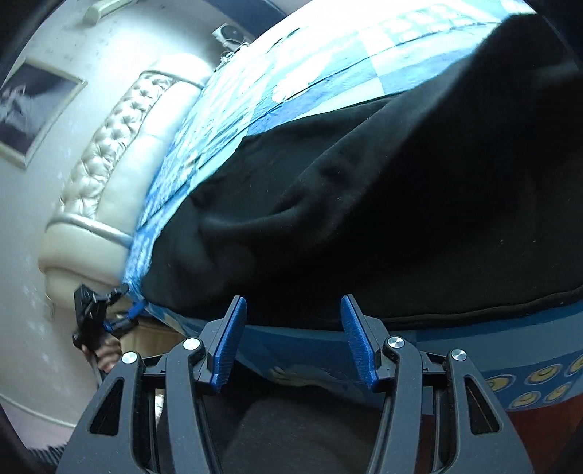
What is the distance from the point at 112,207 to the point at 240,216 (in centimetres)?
110.3

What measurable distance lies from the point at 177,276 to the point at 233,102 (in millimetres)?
503

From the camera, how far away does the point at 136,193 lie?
96.5 cm

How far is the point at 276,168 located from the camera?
0.725 ft

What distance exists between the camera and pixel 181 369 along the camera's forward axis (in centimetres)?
6.0

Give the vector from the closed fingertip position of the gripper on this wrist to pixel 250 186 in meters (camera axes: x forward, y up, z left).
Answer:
(0.114, 0.102, 0.050)

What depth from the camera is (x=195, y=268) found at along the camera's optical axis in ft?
0.89

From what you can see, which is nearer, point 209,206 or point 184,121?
point 209,206

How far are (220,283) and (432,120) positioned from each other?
24.0cm

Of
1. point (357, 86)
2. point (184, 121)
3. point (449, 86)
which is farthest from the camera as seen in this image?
point (184, 121)

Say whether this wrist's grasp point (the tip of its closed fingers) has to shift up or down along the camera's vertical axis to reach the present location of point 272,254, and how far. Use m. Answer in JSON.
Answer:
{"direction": "up", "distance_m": 0.028}

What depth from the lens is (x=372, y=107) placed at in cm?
16.4

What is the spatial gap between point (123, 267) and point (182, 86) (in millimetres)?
1317

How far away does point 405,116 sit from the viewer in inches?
4.67

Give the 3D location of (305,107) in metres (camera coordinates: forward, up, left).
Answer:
(0.252, 0.180, -0.015)

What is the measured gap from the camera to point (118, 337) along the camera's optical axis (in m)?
0.33

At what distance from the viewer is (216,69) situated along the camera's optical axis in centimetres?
139.8

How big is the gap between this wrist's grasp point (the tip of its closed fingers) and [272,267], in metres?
0.06

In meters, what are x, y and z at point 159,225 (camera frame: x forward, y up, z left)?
(0.600, 0.059, 0.416)

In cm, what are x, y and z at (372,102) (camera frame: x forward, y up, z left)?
(17.0, 13.3, -7.3)

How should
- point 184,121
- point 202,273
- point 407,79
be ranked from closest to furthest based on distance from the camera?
point 407,79, point 202,273, point 184,121

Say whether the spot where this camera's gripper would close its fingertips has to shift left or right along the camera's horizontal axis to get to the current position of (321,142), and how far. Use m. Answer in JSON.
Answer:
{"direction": "right", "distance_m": 0.024}

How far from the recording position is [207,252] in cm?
26.0

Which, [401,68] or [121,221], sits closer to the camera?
[401,68]

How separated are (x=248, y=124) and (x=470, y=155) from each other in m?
0.36

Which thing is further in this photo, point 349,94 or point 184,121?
point 184,121

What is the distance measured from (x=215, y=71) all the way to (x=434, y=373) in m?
2.15
